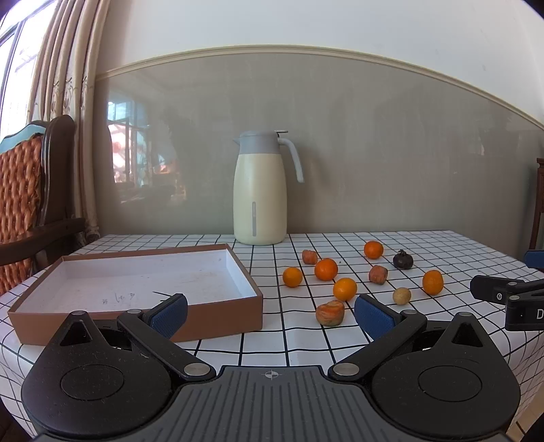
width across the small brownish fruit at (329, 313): 4 cm
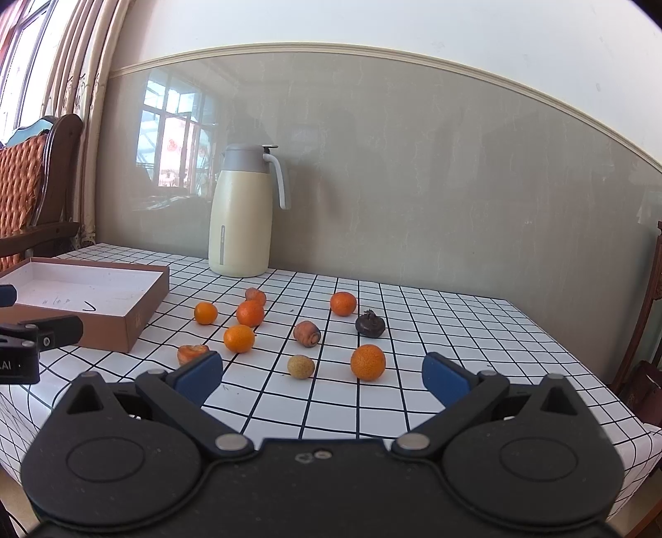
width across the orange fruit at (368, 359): 4 cm
